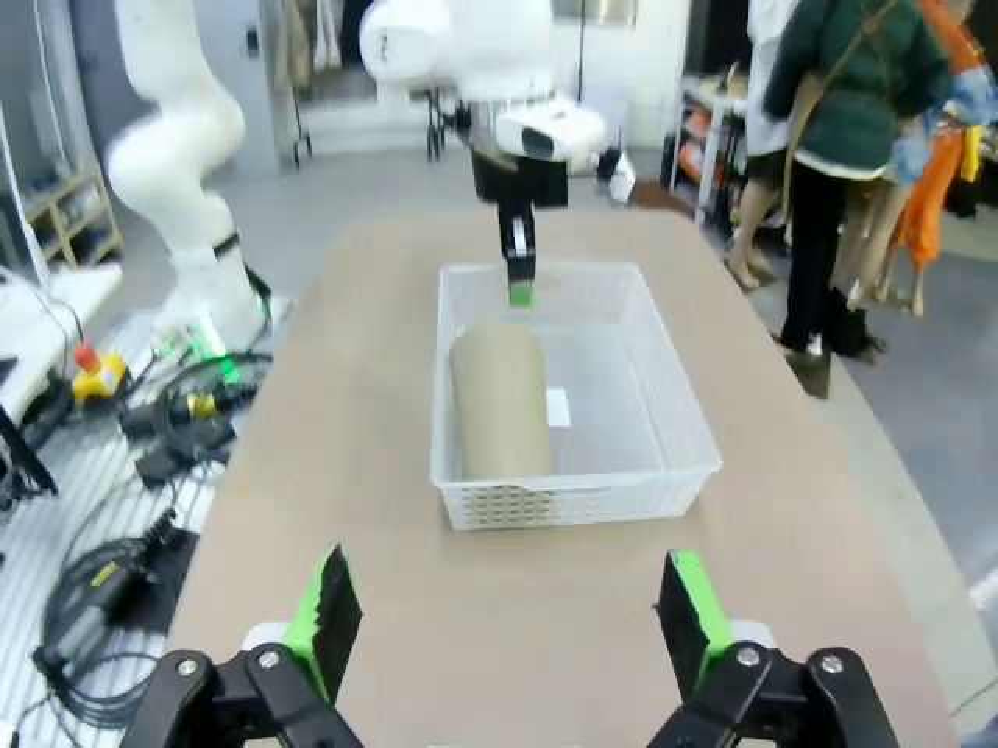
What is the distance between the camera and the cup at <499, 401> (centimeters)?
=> 44.0
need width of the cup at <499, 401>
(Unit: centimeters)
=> 7.5
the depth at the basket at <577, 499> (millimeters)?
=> 414
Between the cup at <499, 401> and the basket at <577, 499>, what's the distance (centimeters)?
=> 9.6
